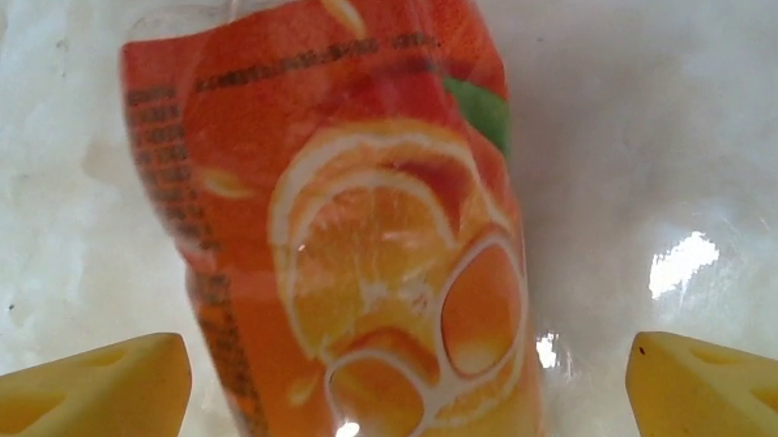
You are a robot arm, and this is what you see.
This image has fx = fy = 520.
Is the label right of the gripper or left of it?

Left.

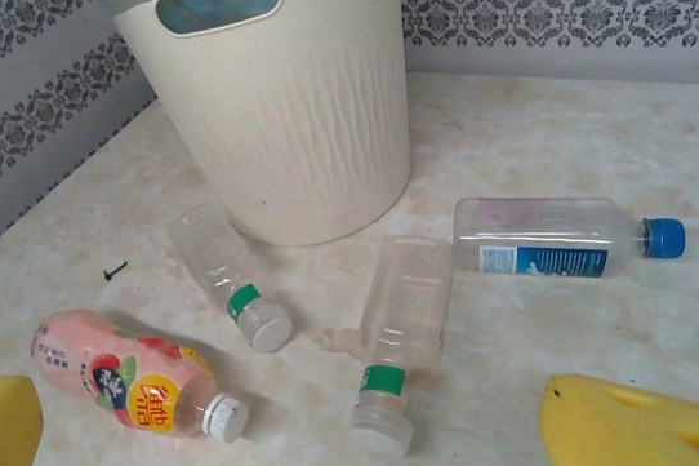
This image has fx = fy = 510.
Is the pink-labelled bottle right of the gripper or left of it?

Left.

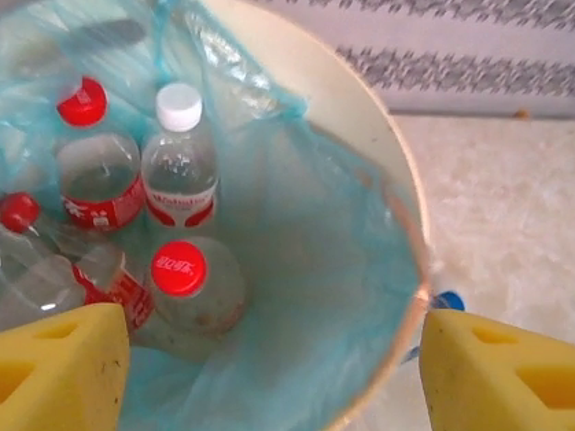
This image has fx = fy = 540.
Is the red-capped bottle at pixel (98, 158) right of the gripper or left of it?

Left.

